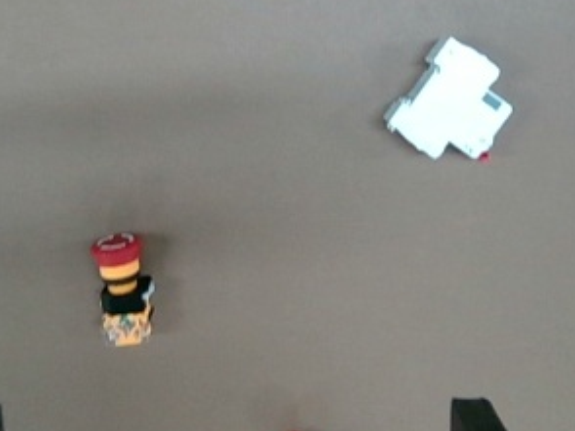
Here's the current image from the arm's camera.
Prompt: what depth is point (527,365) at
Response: about 60.2 cm

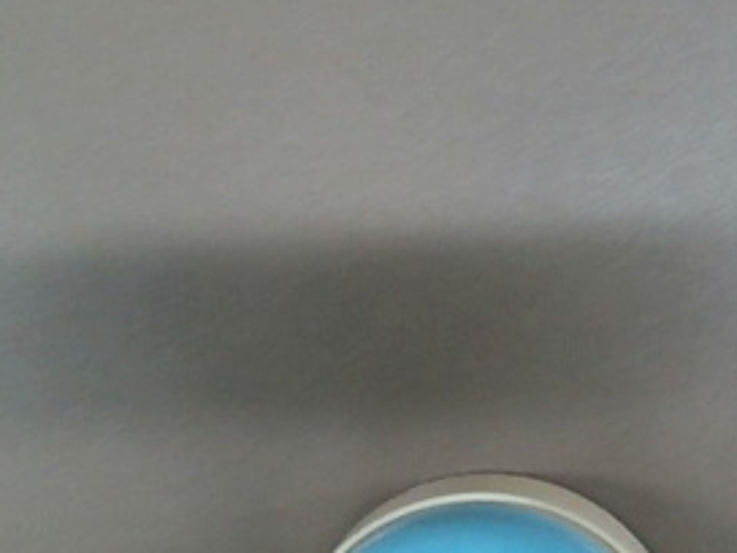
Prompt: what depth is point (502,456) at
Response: about 16.6 cm

